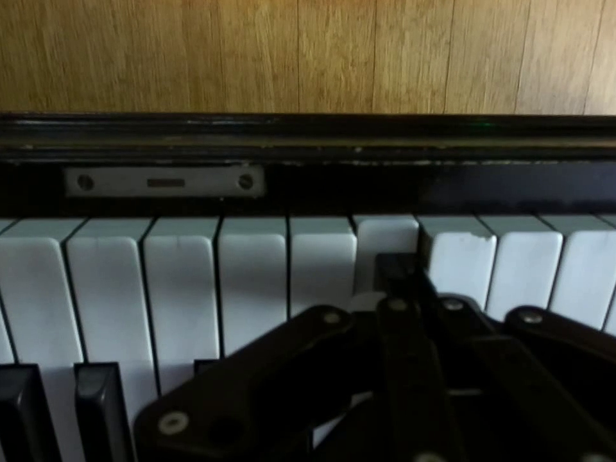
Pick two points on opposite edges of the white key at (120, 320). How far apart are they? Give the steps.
Real size ≈ 2.3 cm
Opposite edges: (79, 322), (148, 319)
Size in the image = √((148 − 79)² + (322 − 319)²) = 69 px
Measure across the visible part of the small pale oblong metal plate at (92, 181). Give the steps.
Real size ≈ 6.8 cm
Opposite edges: (65, 182), (264, 181)
Size in the image = √((264 − 65)² + (182 − 181)²) = 199 px
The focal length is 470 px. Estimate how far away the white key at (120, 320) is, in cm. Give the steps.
Distance from the camera = focal length × real size ÷ size in the image = 470 × 2.3 ÷ 69 = 15.7 cm
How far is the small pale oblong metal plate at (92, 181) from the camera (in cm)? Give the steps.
Distance from the camera = focal length × real size ÷ size in the image = 470 × 6.8 ÷ 199 = 16.1 cm
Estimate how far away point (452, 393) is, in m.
0.097
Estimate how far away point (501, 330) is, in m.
0.121
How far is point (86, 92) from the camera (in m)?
0.812
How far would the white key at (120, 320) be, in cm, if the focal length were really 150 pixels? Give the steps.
Distance from the camera = focal length × real size ÷ size in the image = 150 × 2.3 ÷ 69 = 5.0 cm
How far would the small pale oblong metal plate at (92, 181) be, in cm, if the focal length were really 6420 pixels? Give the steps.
Distance from the camera = focal length × real size ÷ size in the image = 6420 × 6.8 ÷ 199 = 219.4 cm
